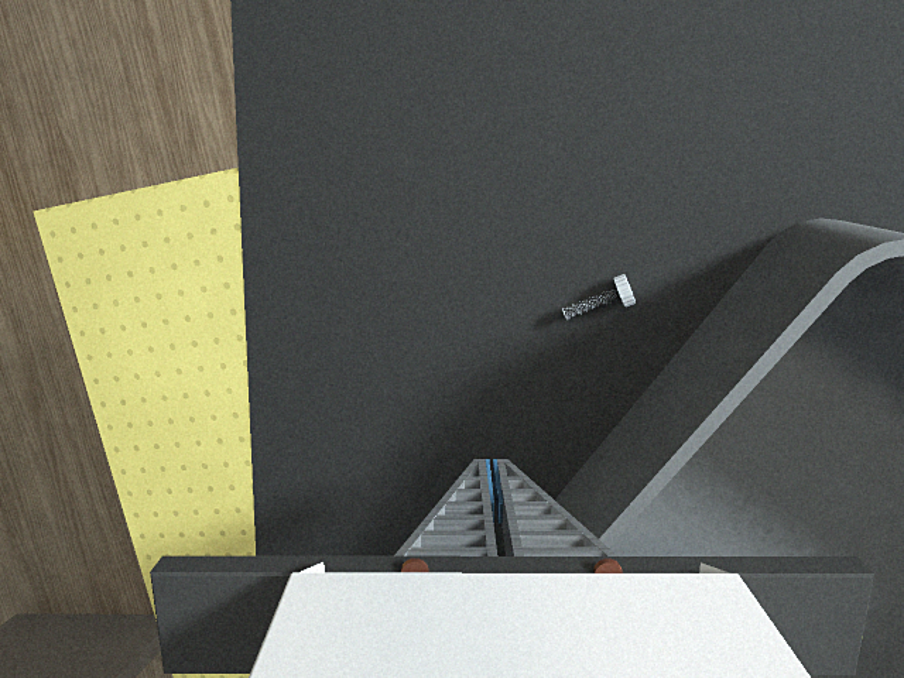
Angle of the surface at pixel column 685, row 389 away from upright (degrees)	0°
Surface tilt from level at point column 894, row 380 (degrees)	0°
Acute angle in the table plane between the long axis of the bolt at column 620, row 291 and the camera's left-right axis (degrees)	25°
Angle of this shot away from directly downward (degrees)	20°
